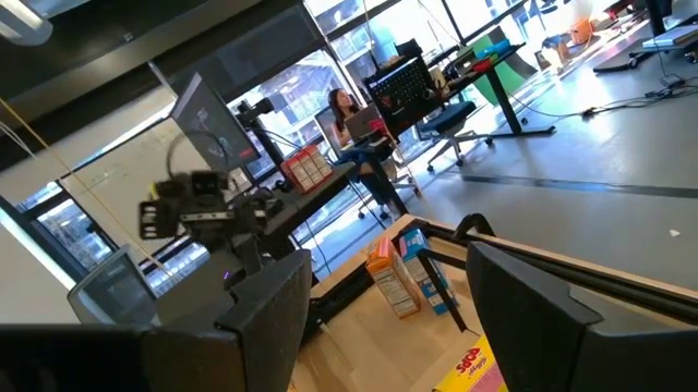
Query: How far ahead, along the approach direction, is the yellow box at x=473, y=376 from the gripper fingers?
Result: 9.7 centimetres
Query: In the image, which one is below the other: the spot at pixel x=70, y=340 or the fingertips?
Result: the spot at pixel x=70, y=340
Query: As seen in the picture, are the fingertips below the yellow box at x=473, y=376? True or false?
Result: false
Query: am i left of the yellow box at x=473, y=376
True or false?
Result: true
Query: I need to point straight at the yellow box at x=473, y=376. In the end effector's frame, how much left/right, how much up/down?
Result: 7.4 centimetres to the right; 15.5 centimetres down
